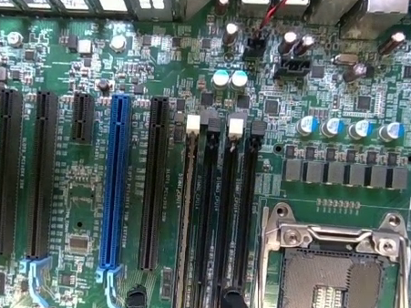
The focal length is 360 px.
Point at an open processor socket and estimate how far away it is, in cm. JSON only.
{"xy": [332, 292], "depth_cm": 18.4}
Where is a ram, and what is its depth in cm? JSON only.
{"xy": [186, 224], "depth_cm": 18.8}
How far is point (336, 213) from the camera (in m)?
0.183
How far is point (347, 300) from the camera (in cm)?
18.3
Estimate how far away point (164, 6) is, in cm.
17.4
